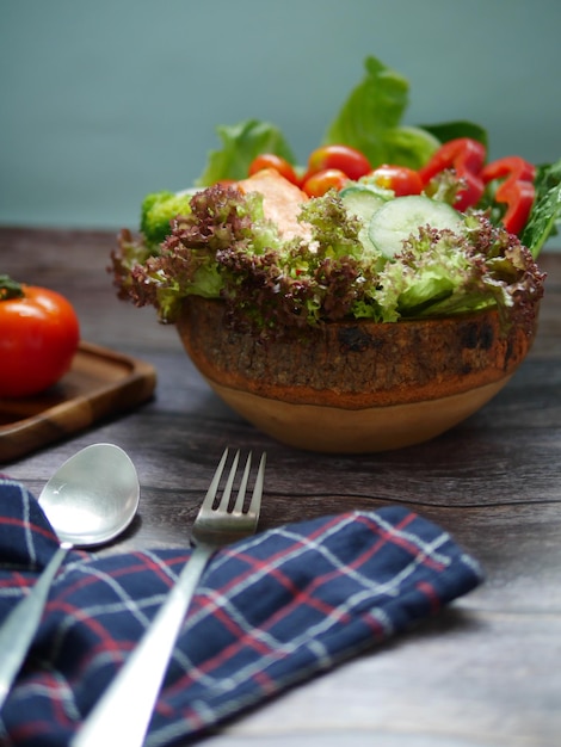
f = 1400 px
Checking: how far is the whole red tomato @ (338, 161) from my camera right now, in mm? Roughly is fine. Return JSON. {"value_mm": 775}
Pick the nearer of the spoon bowl @ (92, 495) and the red bell pepper slice @ (513, 189). Return JSON. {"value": "spoon bowl"}
Tell me if the sliced cucumber @ (410, 221) is nearer to the camera than 300 mm. Return JSON. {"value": false}
Any idea how far the red bell pepper slice @ (513, 189) is from the sliced cucumber @ (410, 221), in mm? Roughly is fine. Return JSON. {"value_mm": 124}
How far back from the lens is the wooden bowl @ (356, 376), in mm? Roughly is fine. Return JSON. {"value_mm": 659}
